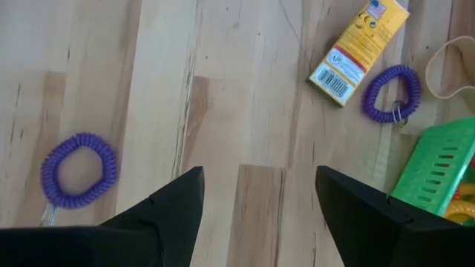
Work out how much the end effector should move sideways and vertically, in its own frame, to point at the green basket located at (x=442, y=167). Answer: Right 13.5 cm; down 2.8 cm.
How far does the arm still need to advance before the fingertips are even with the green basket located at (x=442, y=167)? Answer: About 5.8 cm.
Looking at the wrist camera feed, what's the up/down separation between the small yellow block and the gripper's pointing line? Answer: Up 5.5 cm.
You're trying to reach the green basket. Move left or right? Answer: Right.
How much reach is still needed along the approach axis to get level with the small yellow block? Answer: About 10.6 cm.
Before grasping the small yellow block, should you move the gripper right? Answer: Yes.
